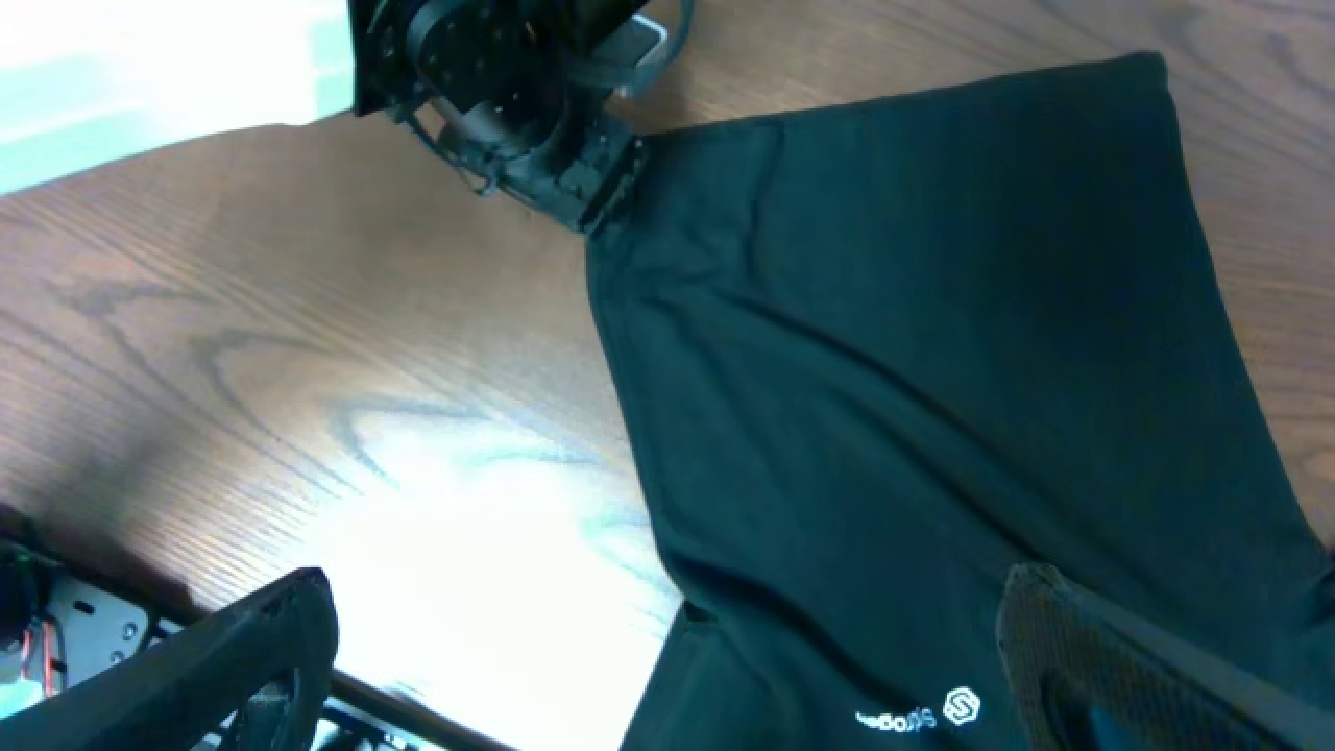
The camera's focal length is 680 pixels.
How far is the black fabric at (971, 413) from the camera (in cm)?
46.7
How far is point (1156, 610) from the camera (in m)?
0.448
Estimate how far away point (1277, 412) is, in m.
0.457
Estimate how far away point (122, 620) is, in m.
0.443
